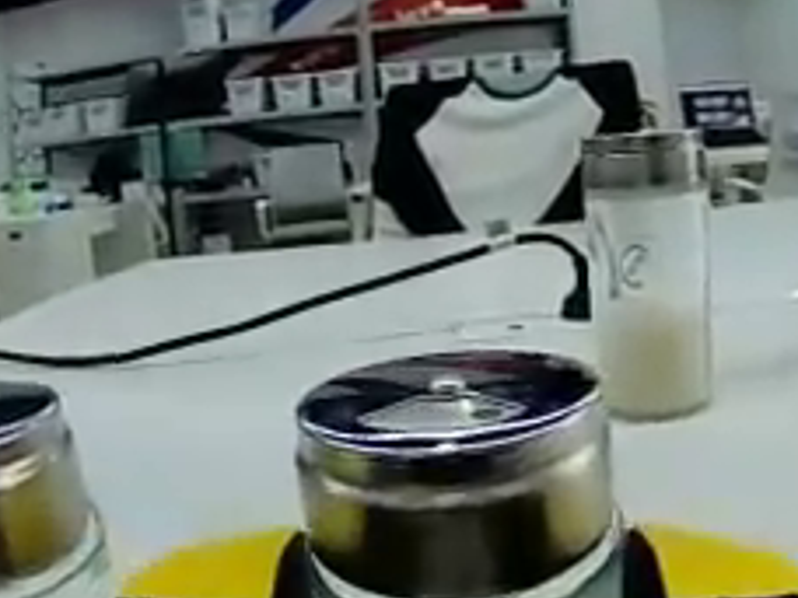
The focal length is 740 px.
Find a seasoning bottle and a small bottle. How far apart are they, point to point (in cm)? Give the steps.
Seasoning bottle: pixel (463, 522), depth ≈ 8.3 cm
Small bottle: pixel (642, 180), depth ≈ 29.4 cm
Gap across the image ≈ 8.6 cm
Depth gap = 29.4 − 8.3 = 21.1 cm
Straight-line distance = √(gap across the image² + depth gap²) = √(8.6² + 21.1²) = 22.8 cm
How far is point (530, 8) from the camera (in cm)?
503.2
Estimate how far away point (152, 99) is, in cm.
356.5
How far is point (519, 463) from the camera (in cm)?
8.5
